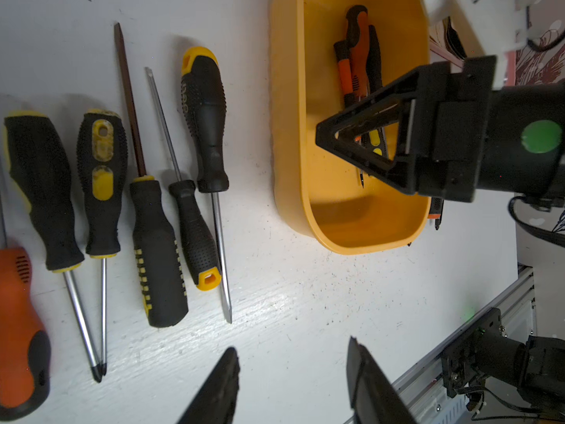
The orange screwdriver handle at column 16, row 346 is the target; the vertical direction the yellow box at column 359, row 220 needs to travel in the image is down.
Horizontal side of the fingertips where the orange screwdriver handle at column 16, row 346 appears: left
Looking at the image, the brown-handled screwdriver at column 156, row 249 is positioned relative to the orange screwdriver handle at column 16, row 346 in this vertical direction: up.
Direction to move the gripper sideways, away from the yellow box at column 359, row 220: left.
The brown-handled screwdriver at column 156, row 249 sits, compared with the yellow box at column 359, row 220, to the left in the photo.
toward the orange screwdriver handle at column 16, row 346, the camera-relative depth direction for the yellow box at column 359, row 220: closer
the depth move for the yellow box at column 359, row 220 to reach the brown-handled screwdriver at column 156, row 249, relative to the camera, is closer
